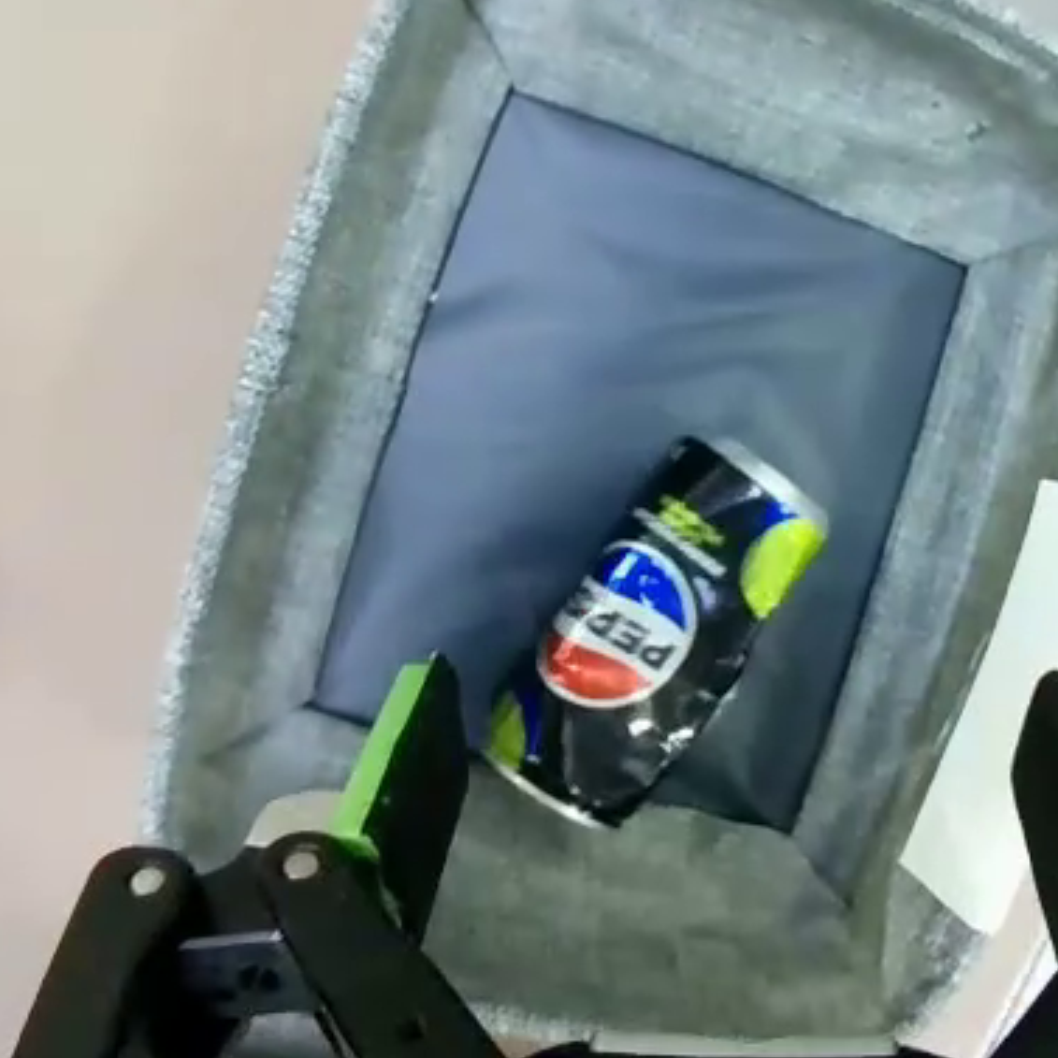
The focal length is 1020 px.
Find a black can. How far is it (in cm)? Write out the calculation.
Position in the image: (644, 652)
Edge pixels: (539, 799), (770, 467)
Span in the image = √((770 - 539)² + (799 - 467)²) = 404 px
Real span ≈ 11.2 cm
Distance = focal length · real span / span in the image = 1020 · 11.2 / 404 = 28.3 cm
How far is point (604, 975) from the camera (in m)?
0.259
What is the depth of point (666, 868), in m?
0.307
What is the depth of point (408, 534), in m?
0.310
